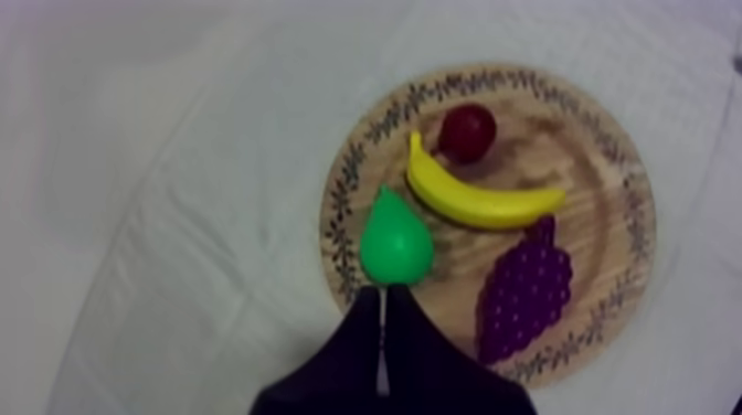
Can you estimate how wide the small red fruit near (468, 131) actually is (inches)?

Just about 1.9 in.

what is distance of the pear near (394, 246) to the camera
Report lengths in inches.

13.8 in.

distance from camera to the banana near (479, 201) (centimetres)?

Maybe 36.1 cm.

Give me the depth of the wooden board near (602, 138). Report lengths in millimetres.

About 369 mm from the camera.

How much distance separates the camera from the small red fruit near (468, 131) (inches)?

Around 14.6 in.

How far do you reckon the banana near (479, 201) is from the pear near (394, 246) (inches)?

Just about 3.3 in.

